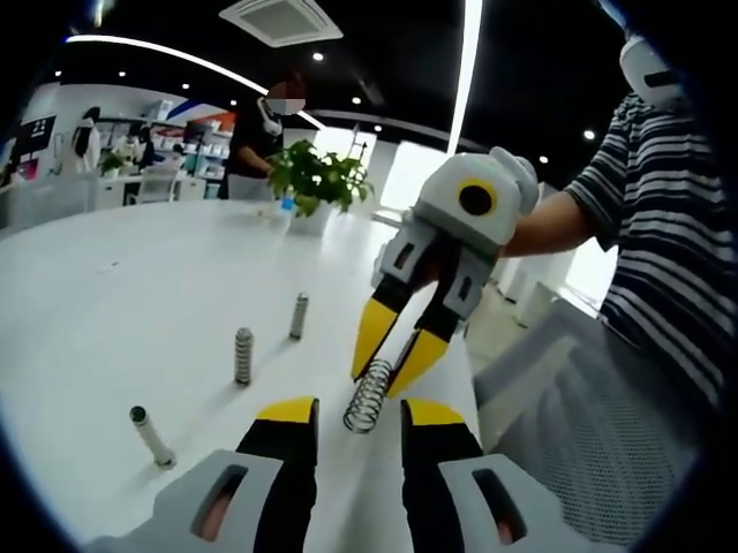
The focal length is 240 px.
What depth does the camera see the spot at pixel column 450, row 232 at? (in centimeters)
It's about 18.1 cm away.

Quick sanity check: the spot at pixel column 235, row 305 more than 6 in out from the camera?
yes

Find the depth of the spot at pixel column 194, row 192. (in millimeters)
2366 mm or so.

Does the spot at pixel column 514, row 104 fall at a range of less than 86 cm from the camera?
no

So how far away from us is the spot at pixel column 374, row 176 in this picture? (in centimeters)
Approximately 462.5 cm.

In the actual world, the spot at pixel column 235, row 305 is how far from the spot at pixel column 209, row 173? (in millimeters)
4778 mm

